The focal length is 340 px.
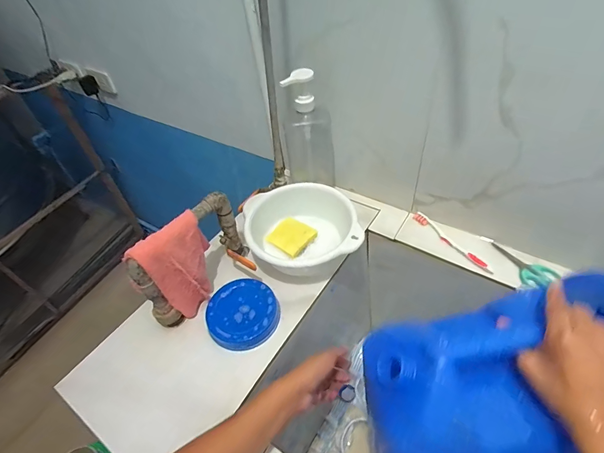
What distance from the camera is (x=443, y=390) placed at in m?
0.336

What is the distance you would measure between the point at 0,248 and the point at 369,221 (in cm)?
153.7

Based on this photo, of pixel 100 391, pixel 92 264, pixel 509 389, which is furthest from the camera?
pixel 92 264

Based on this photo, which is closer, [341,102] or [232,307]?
[232,307]

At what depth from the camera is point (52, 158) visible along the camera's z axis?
2.170 meters

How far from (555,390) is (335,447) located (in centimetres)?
61.6

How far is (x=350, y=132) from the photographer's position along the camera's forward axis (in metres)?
0.674

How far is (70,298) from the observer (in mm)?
1720

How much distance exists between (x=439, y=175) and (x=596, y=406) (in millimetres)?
415

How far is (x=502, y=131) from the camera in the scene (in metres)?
0.503

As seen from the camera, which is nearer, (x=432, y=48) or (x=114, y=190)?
(x=432, y=48)

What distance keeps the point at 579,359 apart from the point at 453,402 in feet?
0.384

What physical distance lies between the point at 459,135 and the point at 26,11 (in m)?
1.573

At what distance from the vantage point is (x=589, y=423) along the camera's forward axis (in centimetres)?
29.6

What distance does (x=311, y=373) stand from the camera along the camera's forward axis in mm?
468

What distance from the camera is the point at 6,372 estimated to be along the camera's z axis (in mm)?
1534

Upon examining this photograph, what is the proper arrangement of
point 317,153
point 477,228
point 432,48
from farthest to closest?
point 317,153, point 477,228, point 432,48

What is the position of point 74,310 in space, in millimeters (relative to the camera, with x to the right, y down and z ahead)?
(-1142, 424, 1719)

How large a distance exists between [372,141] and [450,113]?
0.153 meters

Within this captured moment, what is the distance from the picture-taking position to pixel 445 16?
1.530ft

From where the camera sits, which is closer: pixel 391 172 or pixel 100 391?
pixel 100 391

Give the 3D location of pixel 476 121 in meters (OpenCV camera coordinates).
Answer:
(0.265, -0.160, 0.519)

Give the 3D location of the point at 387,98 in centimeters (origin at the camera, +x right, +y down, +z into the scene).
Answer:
(14.7, -22.1, 58.9)
